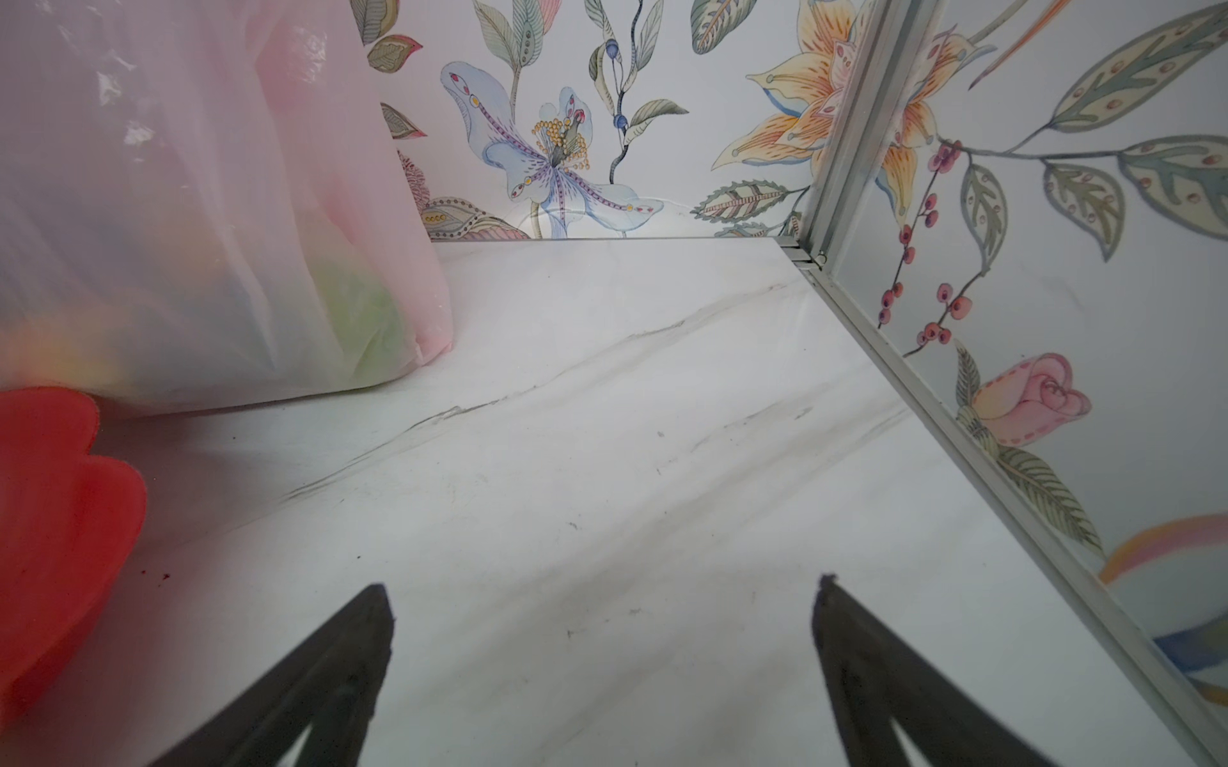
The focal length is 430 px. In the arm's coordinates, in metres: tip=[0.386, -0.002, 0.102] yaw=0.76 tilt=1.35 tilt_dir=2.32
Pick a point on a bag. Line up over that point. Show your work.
Bag: at (219, 267)
Where the gripper would land: (586, 730)
Offset right in the image: about -0.157 m
Offset up in the image: about 0.124 m
Image right, in the arm's axes = (cos(yaw), sin(yaw)) = (cos(0.76), sin(0.76)) = (0.725, 0.689)
Image up, in the arm's axes = (-sin(yaw), cos(yaw)) = (-0.689, 0.725)
Move = offset right * image right + offset up * image up = -0.157 * (0.725, 0.689) + 0.124 * (-0.689, 0.725) = (-0.199, -0.018) m
Target = tip + move = (0.386, -0.002) + (-0.199, -0.018) = (0.187, -0.020) m
Distance to move = sqrt((-0.199)^2 + (-0.018)^2) = 0.200 m
Lined up before the move (within 0.02 m)? 0.200 >= 0.02, so no
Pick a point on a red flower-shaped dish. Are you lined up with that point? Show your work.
Red flower-shaped dish: at (87, 544)
Where the gripper would land: (586, 730)
Offset right in the image: about -0.171 m
Offset up in the image: about 0.037 m
Image right, in the arm's axes = (cos(yaw), sin(yaw)) = (cos(0.76), sin(0.76)) = (0.725, 0.689)
Image up, in the arm's axes = (-sin(yaw), cos(yaw)) = (-0.689, 0.725)
Move = offset right * image right + offset up * image up = -0.171 * (0.725, 0.689) + 0.037 * (-0.689, 0.725) = (-0.149, -0.091) m
Target = tip + move = (0.386, -0.002) + (-0.149, -0.091) = (0.237, -0.093) m
Distance to move = sqrt((-0.149)^2 + (-0.091)^2) = 0.175 m
Lined up (within 0.02 m)? 0.175 >= 0.02, so no
